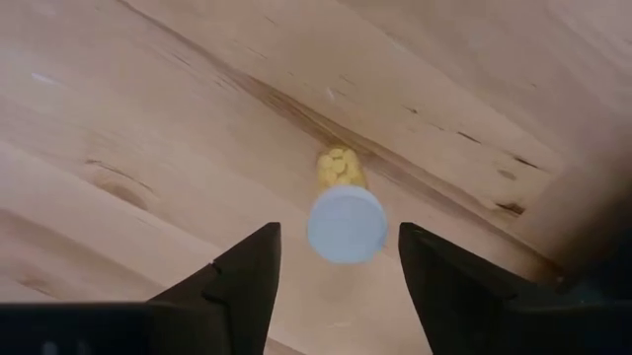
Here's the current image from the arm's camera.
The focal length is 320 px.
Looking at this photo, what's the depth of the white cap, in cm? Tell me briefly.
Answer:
The white cap is at a depth of 10.0 centimeters.
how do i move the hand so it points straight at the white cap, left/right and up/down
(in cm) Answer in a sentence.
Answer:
The in-plane displacement between the gripper axis and the white cap amounts to 0.1 centimeters to the right and 1.0 centimeters up.
